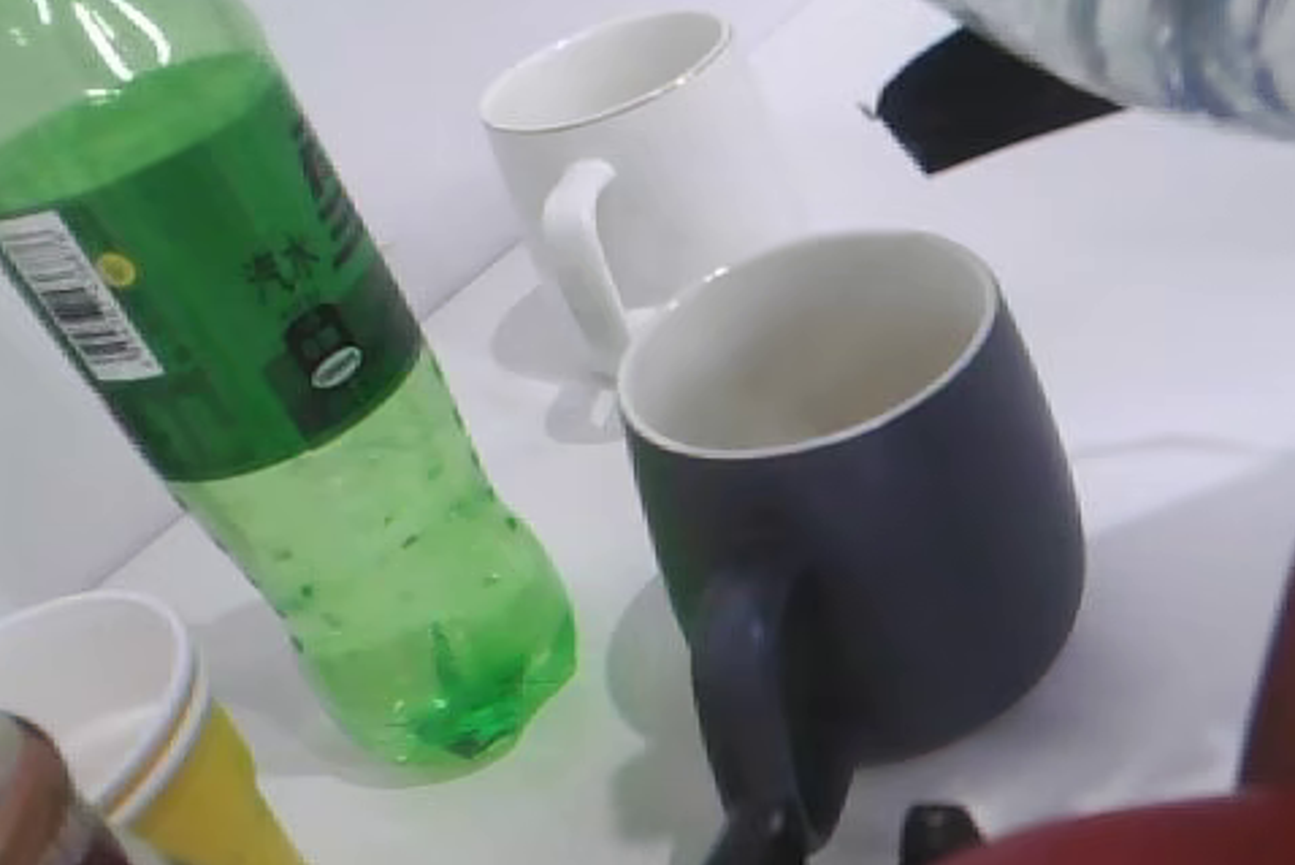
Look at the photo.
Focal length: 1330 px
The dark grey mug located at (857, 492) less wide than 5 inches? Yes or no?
Yes.
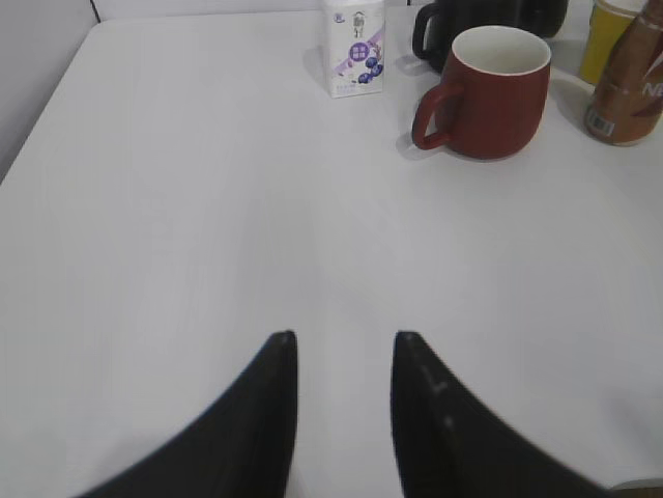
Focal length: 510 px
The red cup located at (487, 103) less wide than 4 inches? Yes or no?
Yes.
